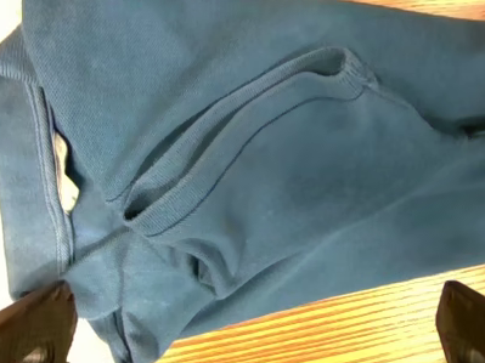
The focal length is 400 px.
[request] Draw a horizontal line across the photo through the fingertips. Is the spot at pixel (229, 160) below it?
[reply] No.
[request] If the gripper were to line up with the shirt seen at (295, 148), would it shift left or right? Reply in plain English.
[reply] Right, I think.
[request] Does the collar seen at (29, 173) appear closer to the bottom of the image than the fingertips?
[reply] No.
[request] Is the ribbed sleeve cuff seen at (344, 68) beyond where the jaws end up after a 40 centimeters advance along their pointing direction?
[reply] No.
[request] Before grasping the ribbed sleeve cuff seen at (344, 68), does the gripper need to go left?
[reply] No.
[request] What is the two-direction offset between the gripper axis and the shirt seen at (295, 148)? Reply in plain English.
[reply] The sideways and vertical offset from the gripper's axis to the shirt seen at (295, 148) is 2.3 centimeters right and 3.0 centimeters down.
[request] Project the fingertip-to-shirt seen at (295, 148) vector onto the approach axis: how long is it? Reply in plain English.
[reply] Around 15.5 centimeters forward.
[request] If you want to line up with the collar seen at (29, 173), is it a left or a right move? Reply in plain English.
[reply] Should be left.
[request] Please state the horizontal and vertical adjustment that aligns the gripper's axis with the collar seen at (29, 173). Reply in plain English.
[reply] The sideways and vertical offset from the gripper's axis to the collar seen at (29, 173) is 13.1 centimeters left and 3.3 centimeters down.
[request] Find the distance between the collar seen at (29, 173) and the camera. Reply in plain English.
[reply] It's roughly 22.4 centimeters from the lens.
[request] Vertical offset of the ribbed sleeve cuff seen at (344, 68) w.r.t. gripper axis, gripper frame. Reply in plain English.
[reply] The ribbed sleeve cuff seen at (344, 68) is 1.9 centimeters up.
